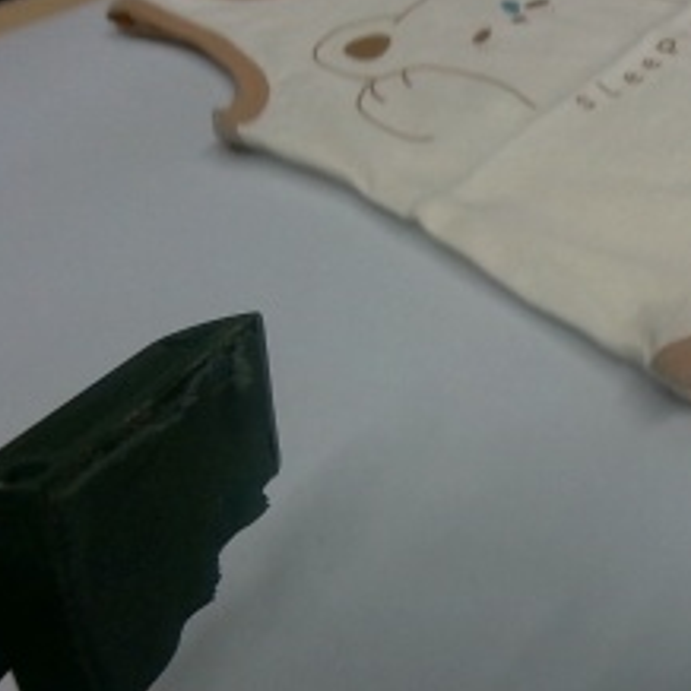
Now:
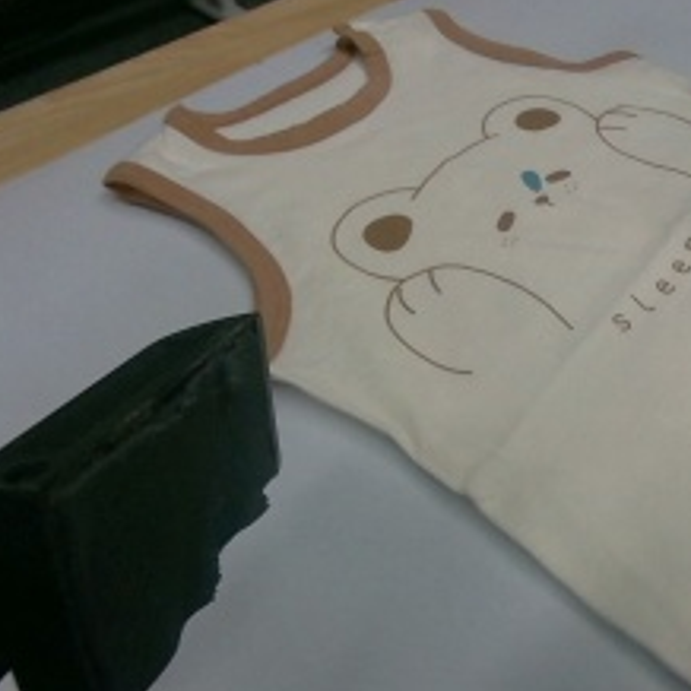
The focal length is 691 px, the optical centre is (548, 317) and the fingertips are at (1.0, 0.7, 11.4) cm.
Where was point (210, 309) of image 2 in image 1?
[194, 102]
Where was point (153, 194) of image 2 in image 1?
[153, 24]
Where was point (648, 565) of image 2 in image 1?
[587, 269]
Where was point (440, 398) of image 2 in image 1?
[398, 156]
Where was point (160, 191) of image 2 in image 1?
[159, 22]
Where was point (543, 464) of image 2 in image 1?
[492, 199]
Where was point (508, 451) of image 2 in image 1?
[458, 190]
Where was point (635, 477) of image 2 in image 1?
[582, 207]
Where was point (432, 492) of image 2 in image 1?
[382, 219]
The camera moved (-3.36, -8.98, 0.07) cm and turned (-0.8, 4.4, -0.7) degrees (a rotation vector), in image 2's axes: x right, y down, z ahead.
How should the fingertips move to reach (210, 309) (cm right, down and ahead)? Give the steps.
Same point in image 1: (194, 102)
Lens distortion: small
Without the rotation = (194, 102) rotated by (0.8, -4.4, 0.7) degrees = (125, 77)
Shift in y = 77 − 309 = -232 px
Pixels from centre = 77 − 317 = -240 px
Depth = (focal length × move down − pixels from centre × move ahead) / shift = (691 × (-8.98) − (-240) × 0.07) / (-232) = (-6205.18 − (-16.8)) / (-232) = -6188.38 / (-232) = 26.7 cm
Right of the camera = (x − centre x) × depth / focal length = (210 − 548) × 26.7 / 691 = -13.1 cm
Down from the camera = (y − centre y) × depth / focal length = (309 − 317) × 26.7 / 691 = -0.3 cm
Offset = (right, down, depth) − fingertips = (-13.1, -0.3, 26.7) − (1.0, 0.7, 11.4) = (-14.1, -1.0, 15.3) cm
Between the fingers? no
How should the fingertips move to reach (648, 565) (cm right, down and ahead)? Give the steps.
Same point in image 1: (587, 269)
Lens distortion: small
Without the rotation = (587, 269) rotated by (0.8, -4.4, 0.7) degrees = (535, 260)
Shift in y = 260 − 565 = -305 px
Pixels from centre = 260 − 317 = -57 px
Depth = (focal length × move down − pixels from centre × move ahead) / shift = (691 × (-8.98) − (-57) × 0.07) / (-305) = (-6205.18 − (-3.99)) / (-305) = -6201.19 / (-305) = 20.3 cm
Right of the camera = (x − centre x) × depth / focal length = (648 − 548) × 20.3 / 691 = 2.9 cm
Down from the camera = (y − centre y) × depth / focal length = (565 − 317) × 20.3 / 691 = 7.3 cm
Offset = (right, down, depth) − fingertips = (2.9, 7.3, 20.3) − (1.0, 0.7, 11.4) = (1.9, 6.6, 8.9) cm
Between the fingers? no
